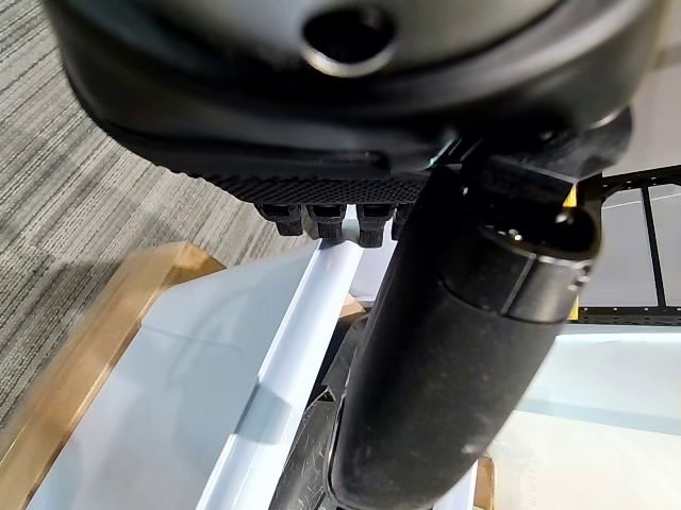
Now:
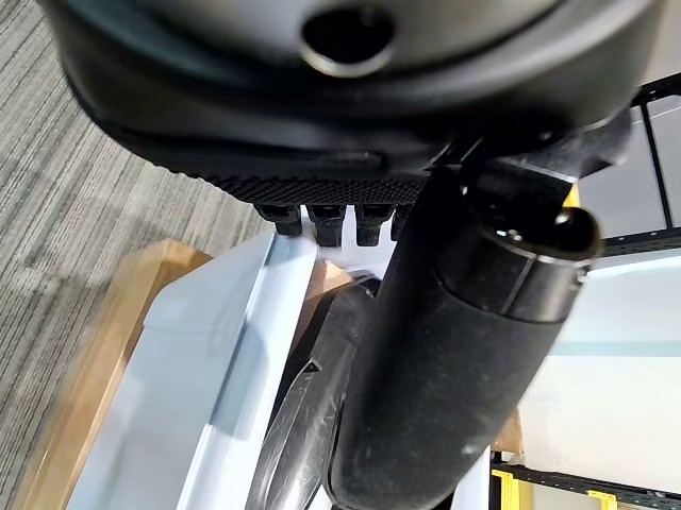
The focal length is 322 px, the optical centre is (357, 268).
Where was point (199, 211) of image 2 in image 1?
[214, 219]
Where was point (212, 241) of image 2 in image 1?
[221, 249]
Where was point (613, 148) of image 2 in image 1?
on the gripper
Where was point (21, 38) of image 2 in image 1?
hidden
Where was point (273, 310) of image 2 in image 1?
[303, 335]
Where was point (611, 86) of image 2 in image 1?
on the gripper
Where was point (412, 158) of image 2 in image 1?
on the gripper
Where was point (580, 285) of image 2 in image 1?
on the gripper
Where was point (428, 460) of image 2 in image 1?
on the gripper
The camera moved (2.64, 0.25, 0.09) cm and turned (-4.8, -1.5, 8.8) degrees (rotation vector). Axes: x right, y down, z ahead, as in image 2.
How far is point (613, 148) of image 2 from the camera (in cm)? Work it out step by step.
Match in image 1: it moves with the camera, so can't triangulate
Estimated depth ~ 6.0 cm
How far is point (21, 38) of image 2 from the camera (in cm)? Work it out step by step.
Match in image 1: hidden, so can't triangulate
Estimated depth ~ 43.1 cm
